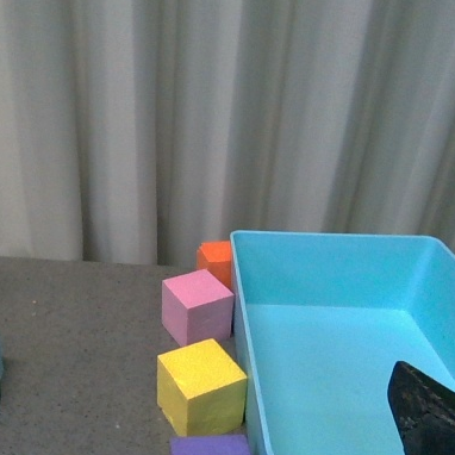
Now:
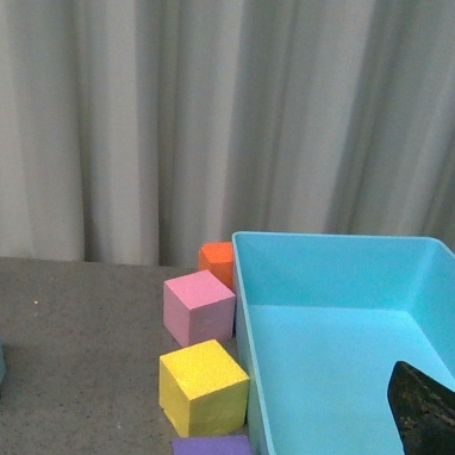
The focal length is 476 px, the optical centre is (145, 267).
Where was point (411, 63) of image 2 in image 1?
[409, 62]
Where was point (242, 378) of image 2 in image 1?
[240, 377]
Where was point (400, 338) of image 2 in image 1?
[399, 338]
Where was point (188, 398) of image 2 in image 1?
[186, 397]
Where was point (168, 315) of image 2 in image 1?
[166, 314]
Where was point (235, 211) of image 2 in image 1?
[233, 210]
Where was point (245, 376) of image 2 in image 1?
[243, 376]
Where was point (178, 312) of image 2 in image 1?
[176, 311]
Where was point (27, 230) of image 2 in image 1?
[26, 229]
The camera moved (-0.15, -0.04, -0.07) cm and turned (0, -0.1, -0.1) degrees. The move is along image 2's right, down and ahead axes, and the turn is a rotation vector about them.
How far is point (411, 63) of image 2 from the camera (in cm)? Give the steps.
Same point in image 1: (409, 62)
Lens distortion: small
Without the rotation = (409, 62) rotated by (0, 0.1, 0.1) degrees = (410, 62)
Disparity in x = 410 - 411 = -1 px, too small to triangulate
Estimated depth: about 59.1 cm
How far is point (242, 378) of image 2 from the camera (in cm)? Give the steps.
Same point in image 1: (240, 377)
Lens distortion: small
Without the rotation = (240, 377) rotated by (0, 0.1, 0.1) degrees = (241, 377)
Disparity in x = 241 - 242 = -1 px, too small to triangulate
Estimated depth: about 40.6 cm
